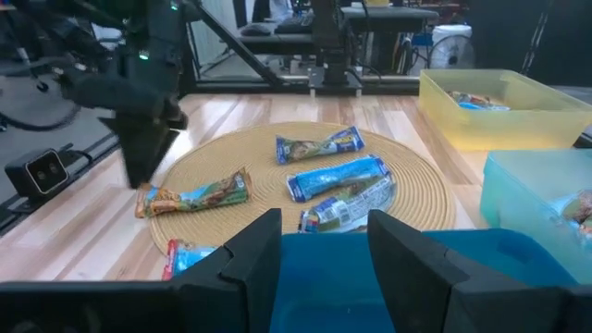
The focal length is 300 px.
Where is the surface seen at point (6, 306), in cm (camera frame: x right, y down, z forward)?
(-3.4, 1.6, 3.5)

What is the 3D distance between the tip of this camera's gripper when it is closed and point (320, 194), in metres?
0.249

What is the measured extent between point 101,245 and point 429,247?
31.9 centimetres

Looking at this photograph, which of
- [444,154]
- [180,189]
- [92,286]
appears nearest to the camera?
[92,286]

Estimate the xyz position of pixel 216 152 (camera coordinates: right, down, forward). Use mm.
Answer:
(-125, -24, 460)

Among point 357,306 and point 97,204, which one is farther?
point 97,204

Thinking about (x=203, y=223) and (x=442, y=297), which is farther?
(x=203, y=223)

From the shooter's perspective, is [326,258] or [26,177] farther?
[26,177]

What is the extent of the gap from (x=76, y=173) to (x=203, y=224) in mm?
233

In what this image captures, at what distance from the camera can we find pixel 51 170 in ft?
1.200

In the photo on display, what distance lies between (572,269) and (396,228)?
0.720ft

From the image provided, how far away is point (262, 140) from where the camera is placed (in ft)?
1.620

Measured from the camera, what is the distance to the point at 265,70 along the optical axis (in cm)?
72.2

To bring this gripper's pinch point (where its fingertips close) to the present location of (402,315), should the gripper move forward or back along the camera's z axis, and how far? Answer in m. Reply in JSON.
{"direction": "back", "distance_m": 0.032}

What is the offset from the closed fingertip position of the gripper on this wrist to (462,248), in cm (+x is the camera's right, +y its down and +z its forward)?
(10.9, 4.1, 10.8)

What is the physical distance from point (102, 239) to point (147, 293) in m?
0.327

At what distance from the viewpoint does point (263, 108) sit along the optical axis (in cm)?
64.1

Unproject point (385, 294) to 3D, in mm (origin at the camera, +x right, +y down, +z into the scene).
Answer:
(26, 38, 89)

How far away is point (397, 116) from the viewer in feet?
1.936

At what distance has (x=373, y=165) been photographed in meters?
0.388

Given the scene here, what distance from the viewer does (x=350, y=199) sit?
1.028 ft

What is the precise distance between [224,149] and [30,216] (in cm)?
24.6

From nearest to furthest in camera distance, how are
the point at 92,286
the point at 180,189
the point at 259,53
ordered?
the point at 92,286
the point at 180,189
the point at 259,53

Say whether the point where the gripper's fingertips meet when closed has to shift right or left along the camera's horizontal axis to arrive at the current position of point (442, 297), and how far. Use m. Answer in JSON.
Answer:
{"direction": "right", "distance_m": 0.019}

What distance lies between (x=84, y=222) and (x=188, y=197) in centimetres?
11.2

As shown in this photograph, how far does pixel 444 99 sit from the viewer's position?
0.503 meters

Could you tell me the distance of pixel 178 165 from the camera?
16.83 inches
